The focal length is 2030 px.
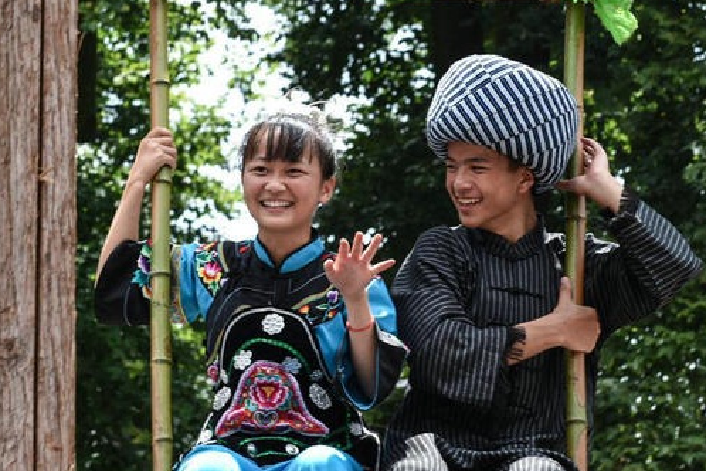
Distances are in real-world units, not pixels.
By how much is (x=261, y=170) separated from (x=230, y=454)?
0.78 m

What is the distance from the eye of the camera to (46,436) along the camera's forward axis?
4320mm

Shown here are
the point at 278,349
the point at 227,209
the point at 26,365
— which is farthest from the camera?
the point at 227,209

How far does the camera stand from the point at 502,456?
505cm

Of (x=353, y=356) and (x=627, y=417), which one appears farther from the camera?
(x=627, y=417)

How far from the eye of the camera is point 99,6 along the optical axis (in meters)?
11.0

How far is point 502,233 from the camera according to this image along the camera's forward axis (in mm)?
5404

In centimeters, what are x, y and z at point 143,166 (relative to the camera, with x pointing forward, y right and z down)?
(536, -55, -18)

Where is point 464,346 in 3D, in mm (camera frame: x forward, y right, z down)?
(5086, 279, 279)

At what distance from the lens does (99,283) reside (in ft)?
18.1

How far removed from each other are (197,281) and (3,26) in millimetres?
1113

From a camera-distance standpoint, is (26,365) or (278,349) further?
(278,349)

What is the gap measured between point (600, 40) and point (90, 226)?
322 cm

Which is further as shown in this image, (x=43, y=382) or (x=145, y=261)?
(x=145, y=261)

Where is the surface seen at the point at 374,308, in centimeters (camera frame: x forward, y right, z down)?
(515, 6, 19)

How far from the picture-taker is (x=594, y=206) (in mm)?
10909

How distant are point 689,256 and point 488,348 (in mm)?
660

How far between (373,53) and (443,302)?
7.37m

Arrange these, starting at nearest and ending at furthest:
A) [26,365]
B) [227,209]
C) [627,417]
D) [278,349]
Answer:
[26,365] < [278,349] < [627,417] < [227,209]

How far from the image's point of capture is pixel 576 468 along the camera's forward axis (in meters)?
5.11

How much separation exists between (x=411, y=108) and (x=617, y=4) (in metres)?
6.50

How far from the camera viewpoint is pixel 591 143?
5.52 m

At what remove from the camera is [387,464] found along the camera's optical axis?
199 inches
